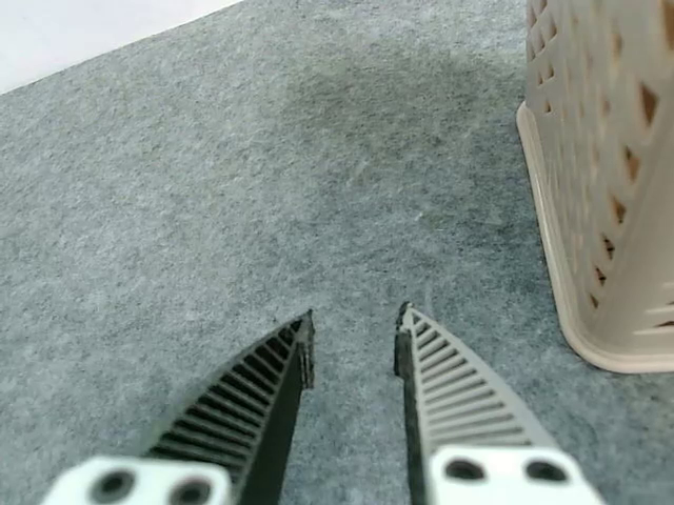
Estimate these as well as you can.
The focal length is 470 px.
Checking pixel (x=421, y=123) against pixel (x=88, y=88), the farther from the camera turns out to be pixel (x=88, y=88).
When pixel (x=300, y=23) and pixel (x=652, y=392) are compared by camera distance, the farther is pixel (x=300, y=23).
From the viewpoint of this photo, pixel (x=532, y=392) is 6 in away.
Of pixel (x=506, y=132) and pixel (x=353, y=415), the lower depth value goes to pixel (x=353, y=415).
